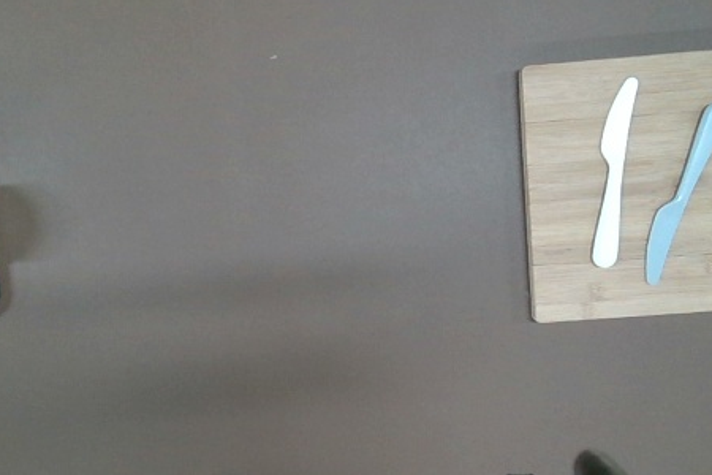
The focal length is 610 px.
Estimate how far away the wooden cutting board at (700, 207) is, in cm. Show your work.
Actual size ≈ 23.7 cm
Edge pixels: (690, 53), (707, 311)
Size in the image = √((707 - 690)² + (311 - 53)²) = 259 px
Depth = focal length · actual size / size in the image = 610 · 23.7 / 259 = 55.8 cm
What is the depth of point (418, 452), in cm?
60.6
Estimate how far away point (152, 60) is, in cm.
58.4
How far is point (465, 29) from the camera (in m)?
0.569
